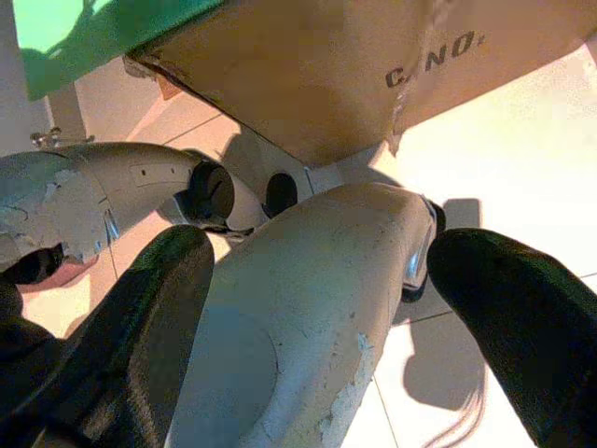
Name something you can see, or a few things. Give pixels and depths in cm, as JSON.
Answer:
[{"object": "cardboard box", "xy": [309, 64], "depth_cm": 36.3}]

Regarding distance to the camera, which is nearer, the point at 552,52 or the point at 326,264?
the point at 326,264

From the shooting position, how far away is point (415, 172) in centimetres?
63.3

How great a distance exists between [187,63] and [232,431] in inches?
11.24

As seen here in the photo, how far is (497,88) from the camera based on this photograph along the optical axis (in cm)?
60.0

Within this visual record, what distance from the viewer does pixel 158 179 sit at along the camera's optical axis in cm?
37.1

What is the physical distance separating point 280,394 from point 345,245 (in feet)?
0.238

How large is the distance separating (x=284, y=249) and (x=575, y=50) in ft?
2.094

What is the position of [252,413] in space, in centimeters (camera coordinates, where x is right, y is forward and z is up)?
(-1.4, 11.0, -5.6)

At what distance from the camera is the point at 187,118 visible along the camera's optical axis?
2.597 ft

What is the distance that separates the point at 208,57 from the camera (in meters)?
0.309

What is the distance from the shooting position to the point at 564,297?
6.5 cm

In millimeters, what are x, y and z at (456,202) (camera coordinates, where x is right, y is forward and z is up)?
(254, 609, 32)

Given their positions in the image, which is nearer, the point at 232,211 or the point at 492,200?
the point at 232,211

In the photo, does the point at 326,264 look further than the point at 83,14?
No

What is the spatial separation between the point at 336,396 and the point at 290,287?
40 millimetres

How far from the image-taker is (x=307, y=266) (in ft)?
0.496

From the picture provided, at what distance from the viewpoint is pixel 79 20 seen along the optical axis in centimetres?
29.7
